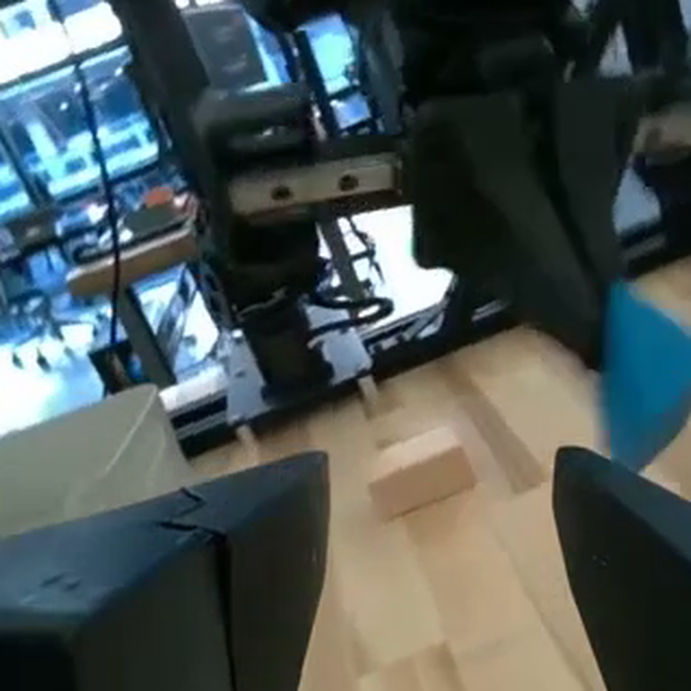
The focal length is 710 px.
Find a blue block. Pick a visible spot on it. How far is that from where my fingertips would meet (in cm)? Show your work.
Where the fingertips would meet: pixel (439, 482), depth ≈ 11.0 cm
Blue block: pixel (655, 374), depth ≈ 15.8 cm
Forward = object depth - fingertip depth = 15.8 - 11.0 = 4.8 cm
Right of the fingertips ≈ 5.3 cm
Down from the fingertips ≈ -1.6 cm
Total distance = √(forward² + right² + down²) = √(4.8² + 5.3² + (-1.6)²) = 7.3 cm
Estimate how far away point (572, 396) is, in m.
0.468
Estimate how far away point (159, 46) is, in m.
0.483
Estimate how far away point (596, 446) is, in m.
0.410
